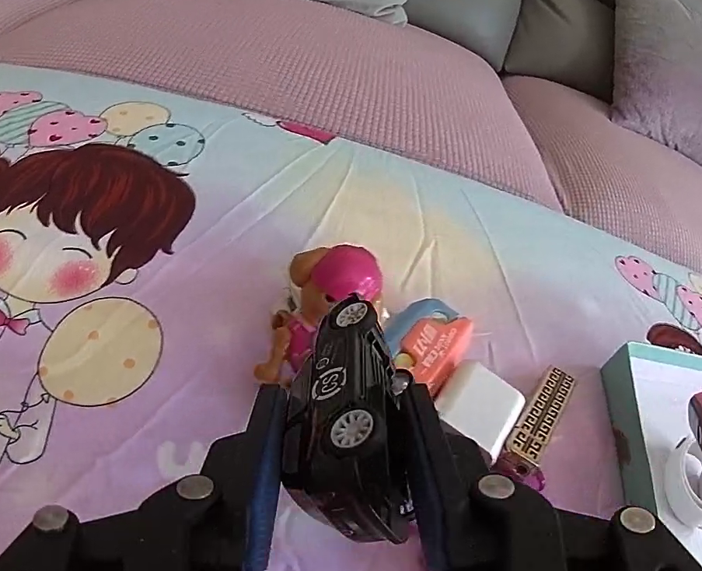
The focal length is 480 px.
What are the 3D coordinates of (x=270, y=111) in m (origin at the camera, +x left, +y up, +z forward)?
(0.076, 0.164, 0.427)

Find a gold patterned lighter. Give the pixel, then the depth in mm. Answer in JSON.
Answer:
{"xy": [547, 415], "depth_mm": 235}

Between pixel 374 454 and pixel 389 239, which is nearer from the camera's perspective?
pixel 374 454

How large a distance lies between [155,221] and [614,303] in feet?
1.131

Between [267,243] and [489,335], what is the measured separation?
0.148 metres

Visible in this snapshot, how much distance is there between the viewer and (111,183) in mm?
279

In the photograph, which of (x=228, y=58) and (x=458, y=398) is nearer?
(x=458, y=398)

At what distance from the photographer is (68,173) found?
27.2cm

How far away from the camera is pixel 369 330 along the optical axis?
11.8cm

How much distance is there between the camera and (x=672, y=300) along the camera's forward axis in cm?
37.6

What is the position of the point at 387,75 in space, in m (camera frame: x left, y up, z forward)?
(-0.045, 0.253, 0.538)

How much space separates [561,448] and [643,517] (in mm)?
199

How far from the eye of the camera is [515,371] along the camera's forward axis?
0.899 feet

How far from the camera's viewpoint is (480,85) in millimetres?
653

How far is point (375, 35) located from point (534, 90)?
35.4 centimetres

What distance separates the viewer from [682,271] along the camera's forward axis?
0.433 meters

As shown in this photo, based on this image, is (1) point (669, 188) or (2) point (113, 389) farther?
(1) point (669, 188)

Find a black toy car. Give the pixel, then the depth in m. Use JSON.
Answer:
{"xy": [351, 418], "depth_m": 0.101}

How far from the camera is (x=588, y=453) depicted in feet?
0.800
